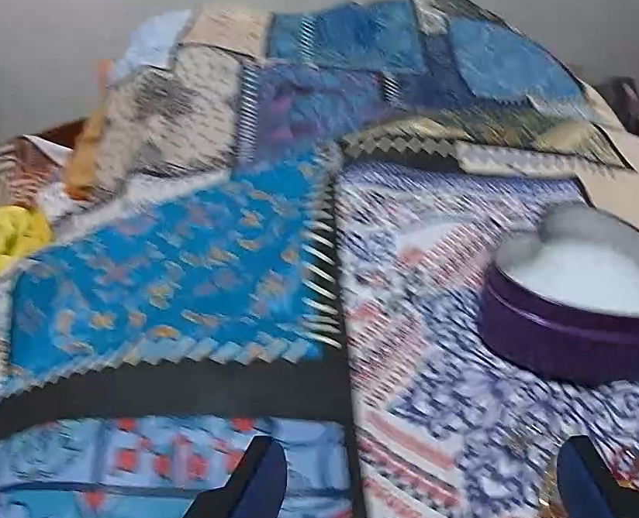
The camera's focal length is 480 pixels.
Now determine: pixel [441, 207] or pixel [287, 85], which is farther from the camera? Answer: pixel [287, 85]
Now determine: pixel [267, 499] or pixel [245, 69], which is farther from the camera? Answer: pixel [245, 69]
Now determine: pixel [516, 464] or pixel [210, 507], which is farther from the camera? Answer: pixel [516, 464]
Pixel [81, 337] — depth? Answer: 23 centimetres
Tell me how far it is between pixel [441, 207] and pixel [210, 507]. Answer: 22 centimetres
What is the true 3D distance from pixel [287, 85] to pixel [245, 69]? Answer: 7 centimetres
